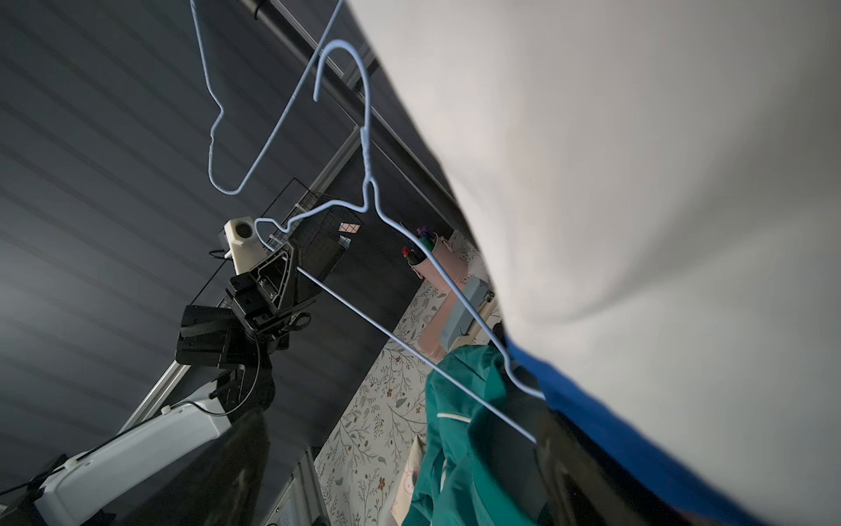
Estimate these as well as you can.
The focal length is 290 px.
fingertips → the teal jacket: 9.6 inches
